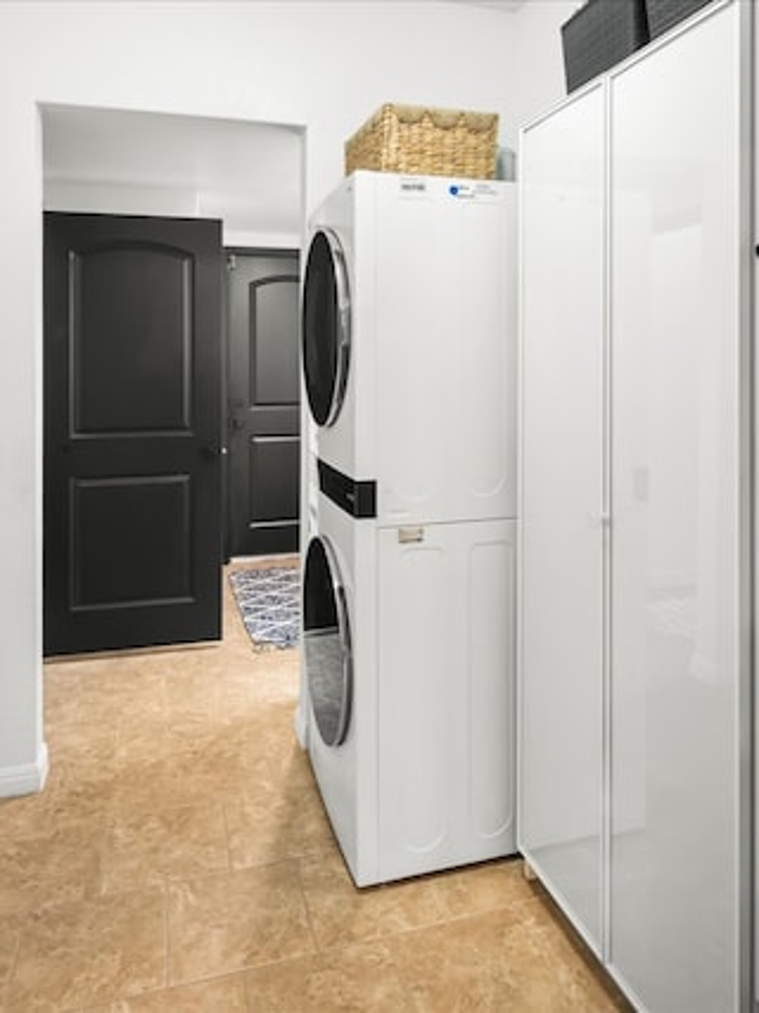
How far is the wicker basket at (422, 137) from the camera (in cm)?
215.6
